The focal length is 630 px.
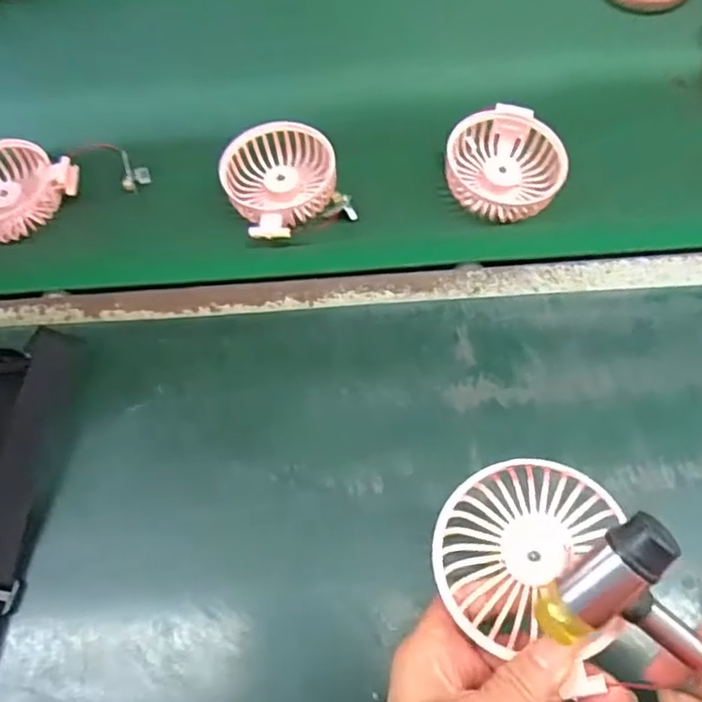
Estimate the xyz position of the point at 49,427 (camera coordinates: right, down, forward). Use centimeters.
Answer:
(-19.3, 4.9, 40.9)

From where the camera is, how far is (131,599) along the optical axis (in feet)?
1.24

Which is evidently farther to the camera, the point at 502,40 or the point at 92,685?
the point at 502,40

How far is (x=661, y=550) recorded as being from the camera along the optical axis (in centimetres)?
22.7

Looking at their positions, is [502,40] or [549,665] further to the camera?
[502,40]

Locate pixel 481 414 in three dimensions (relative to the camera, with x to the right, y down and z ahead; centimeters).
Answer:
(8.5, 4.1, 40.6)

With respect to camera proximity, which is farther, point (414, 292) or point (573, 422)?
point (414, 292)

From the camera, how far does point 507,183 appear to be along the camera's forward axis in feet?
1.59

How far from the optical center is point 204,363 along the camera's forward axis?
17.35 inches

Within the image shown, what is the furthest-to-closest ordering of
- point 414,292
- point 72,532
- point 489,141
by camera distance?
1. point 489,141
2. point 414,292
3. point 72,532

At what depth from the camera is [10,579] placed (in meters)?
0.39

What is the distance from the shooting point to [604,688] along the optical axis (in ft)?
0.88

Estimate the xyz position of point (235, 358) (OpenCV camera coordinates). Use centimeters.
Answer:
(-8.1, 0.5, 44.2)

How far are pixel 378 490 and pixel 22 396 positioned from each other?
0.773 ft

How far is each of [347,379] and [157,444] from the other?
0.13 metres

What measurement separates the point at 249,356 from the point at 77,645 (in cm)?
20.3

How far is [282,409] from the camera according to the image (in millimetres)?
422

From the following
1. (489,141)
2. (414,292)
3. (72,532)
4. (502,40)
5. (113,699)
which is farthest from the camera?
(502,40)

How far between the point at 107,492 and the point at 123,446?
3.0 cm

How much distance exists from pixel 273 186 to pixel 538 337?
238 millimetres

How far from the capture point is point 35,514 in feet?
1.30

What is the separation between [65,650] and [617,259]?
443 millimetres

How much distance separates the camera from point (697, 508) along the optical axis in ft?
1.19
